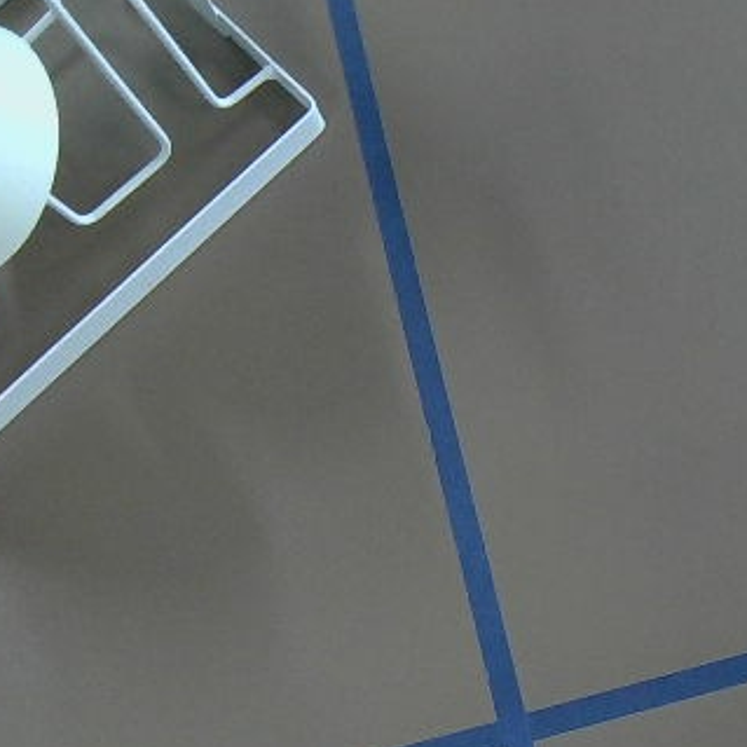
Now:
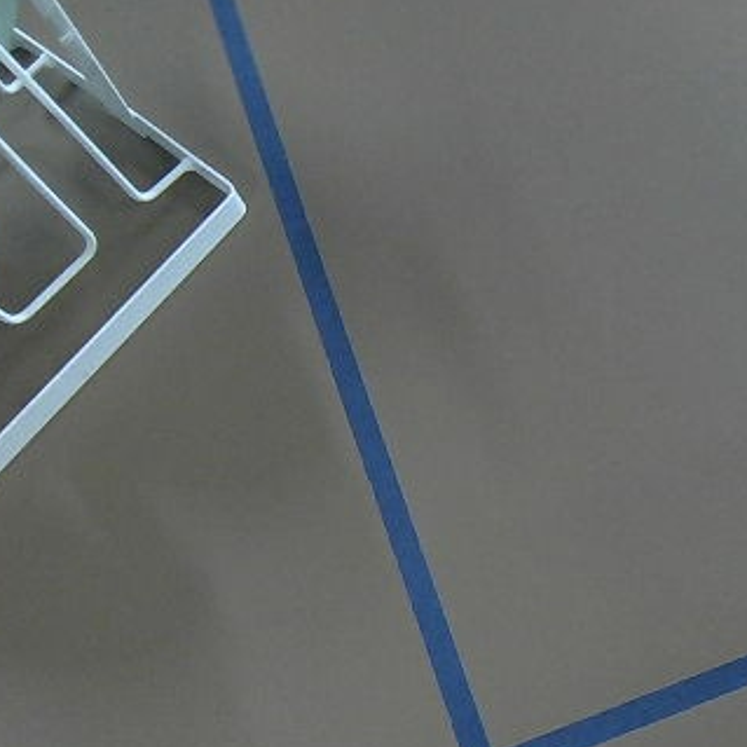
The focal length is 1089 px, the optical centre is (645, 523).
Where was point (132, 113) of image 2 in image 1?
[214, 10]
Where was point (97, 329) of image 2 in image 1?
[164, 238]
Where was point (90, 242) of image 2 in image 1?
[164, 145]
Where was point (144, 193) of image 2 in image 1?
[222, 98]
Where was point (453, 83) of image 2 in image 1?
[547, 12]
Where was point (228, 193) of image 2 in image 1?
[308, 107]
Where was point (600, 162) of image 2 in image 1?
[692, 114]
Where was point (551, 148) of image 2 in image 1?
[642, 94]
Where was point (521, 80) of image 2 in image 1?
[618, 17]
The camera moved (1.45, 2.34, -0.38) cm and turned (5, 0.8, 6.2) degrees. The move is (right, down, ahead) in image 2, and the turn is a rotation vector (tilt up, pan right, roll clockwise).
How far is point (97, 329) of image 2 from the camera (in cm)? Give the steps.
Match in image 1: (164, 238)
Lens distortion: small
With the camera's turn undone = (164, 238) rotated by (-5, -0.8, -6.2) degrees = (131, 389)
Disparity in y = 389 - 329 = 60 px
Pixels from centre = 389 - 523 = -134 px
Depth = (focal length * move down - pixels from centre * move ahead) / disparity = (1089 * 2.34 - (-134) * (-0.38)) / 60 = (2548.26 - 50.92) / 60 = 2497.34 / 60 = 41.6 cm
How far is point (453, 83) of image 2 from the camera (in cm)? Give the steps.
Match in image 1: (547, 12)
Lens distortion: small
With the camera's turn undone = (547, 12) rotated by (-5, -0.8, -6.2) degrees = (488, 136)
Disparity in y = 136 - 83 = 53 px
Pixels from centre = 136 - 523 = -387 px
Depth = (focal length * move down - pixels from centre * move ahead) / disparity = (1089 * 2.34 - (-387) * (-0.38)) / 53 = (2548.26 - 147.06) / 53 = 2401.2 / 53 = 45.3 cm
